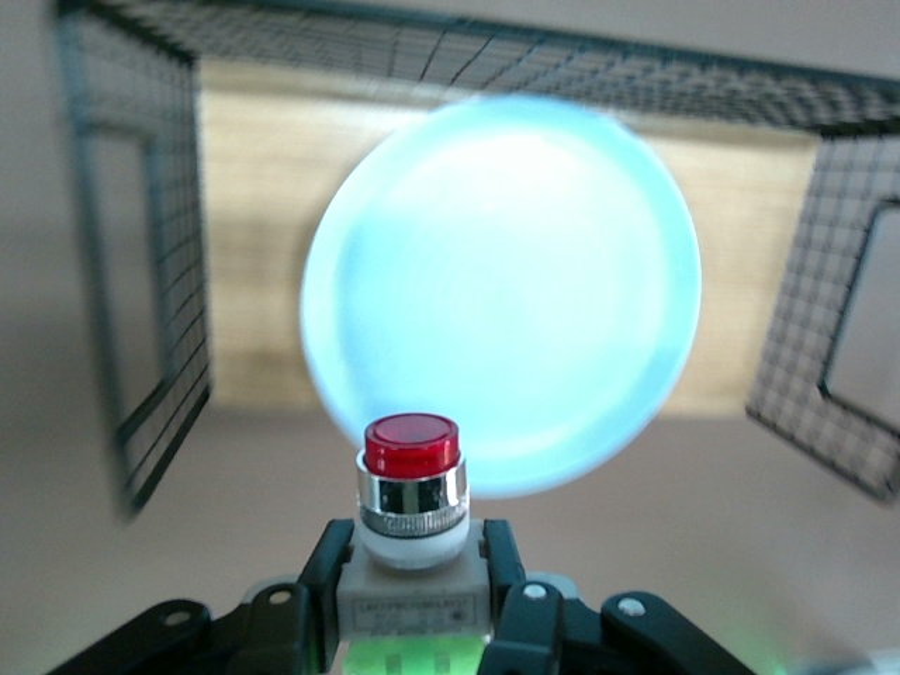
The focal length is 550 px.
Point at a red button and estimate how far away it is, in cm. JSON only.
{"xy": [411, 446], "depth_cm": 14.0}
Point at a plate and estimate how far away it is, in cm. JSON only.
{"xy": [501, 274], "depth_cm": 26.6}
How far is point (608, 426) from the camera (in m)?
0.294
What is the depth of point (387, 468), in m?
0.139
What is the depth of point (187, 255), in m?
0.251
